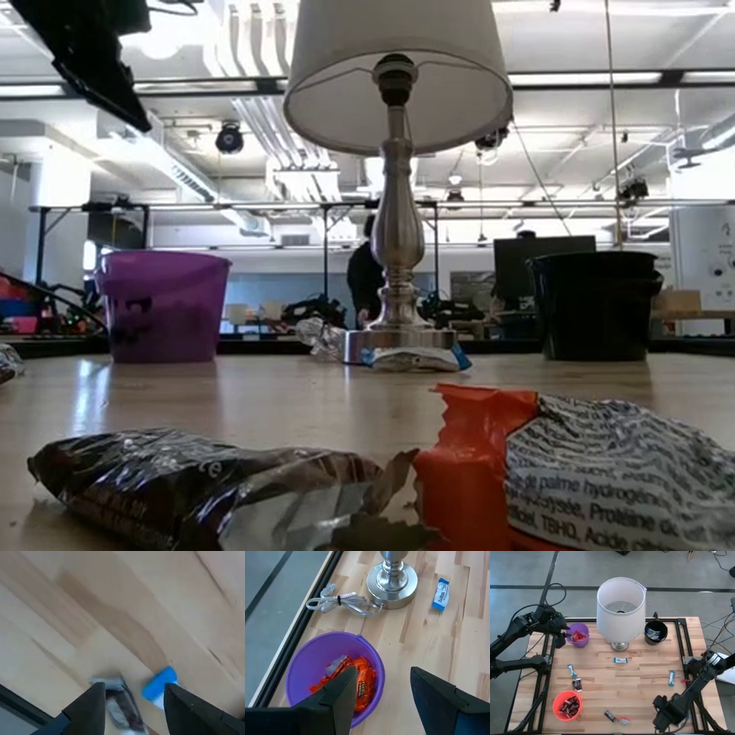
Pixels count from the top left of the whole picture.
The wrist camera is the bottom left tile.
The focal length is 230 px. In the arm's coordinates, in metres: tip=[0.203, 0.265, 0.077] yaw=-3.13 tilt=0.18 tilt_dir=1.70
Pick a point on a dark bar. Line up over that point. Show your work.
Dark bar: at (124, 711)
Going straight down, the gripper lands at: (131, 627)
Error right in the image: about -0.004 m
Error up in the image: about -0.074 m
Image right, in the arm's axes = (cos(yaw), sin(yaw)) = (cos(-3.13), sin(-3.13)) = (-1.000, -0.012)
Image up, in the arm's axes = (-sin(yaw), cos(yaw)) = (0.012, -1.000)
Move = error right * image right + error up * image up = -0.004 * (-1.000, -0.012) + (-0.074) * (0.012, -1.000) = (0.003, 0.074) m
Target = tip + move = (0.203, 0.265) + (0.003, 0.074) = (0.206, 0.339) m
Length of the move = sqrt(0.003^2 + 0.074^2) = 0.074 m
Lined up before moving (within 0.02 m)? 0.074 >= 0.02, so no
